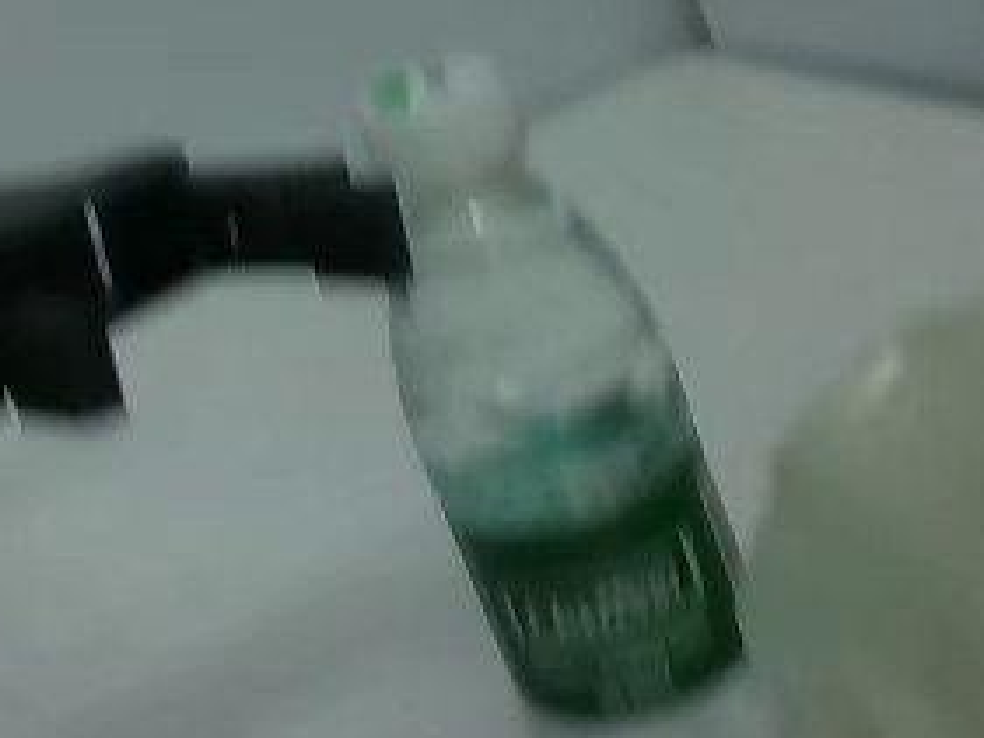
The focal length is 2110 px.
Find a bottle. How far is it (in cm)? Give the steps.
Location: (548, 414)
Endpoints: (435, 483), (678, 384)
Size in the image = √((678 − 435)² + (483 − 384)²) = 262 px
Actual size ≈ 5.6 cm
Distance = focal length × actual size ÷ size in the image = 2110 × 5.6 ÷ 262 = 45.1 cm
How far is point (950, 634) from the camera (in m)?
0.47
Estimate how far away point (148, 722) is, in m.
0.59
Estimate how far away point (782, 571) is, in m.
0.45
